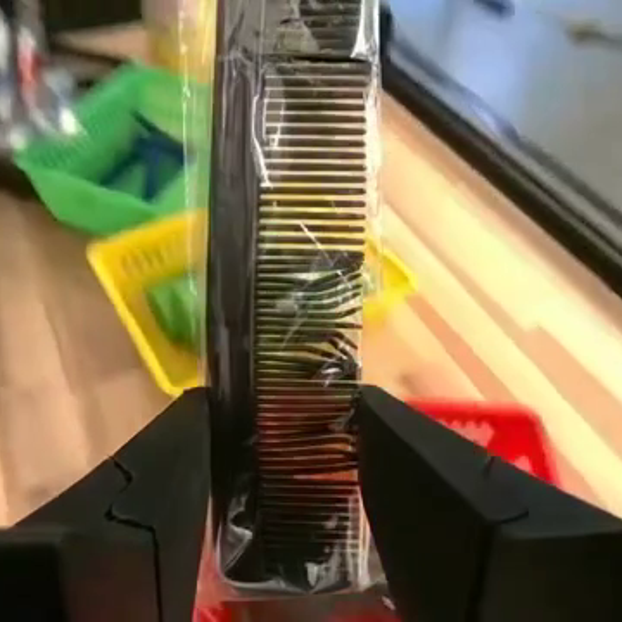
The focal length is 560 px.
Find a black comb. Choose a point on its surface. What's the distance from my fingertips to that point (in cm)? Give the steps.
Where the fingertips would meet: at (290, 408), depth ≈ 10.9 cm
Black comb: at (291, 190), depth ≈ 9.8 cm
Ahead = object depth - fingertip depth = 9.8 - 10.9 = -1.1 cm
Right of the fingertips ≈ -0.1 cm
Down from the fingertips ≈ -4.0 cm
Straight-line distance = √(ahead² + right² + down²) = √((-1.1)² + (-0.1)² + (-4.0)²) = 4.1 cm
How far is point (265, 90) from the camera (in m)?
0.097
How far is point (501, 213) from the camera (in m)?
0.452
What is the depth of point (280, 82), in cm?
9.7
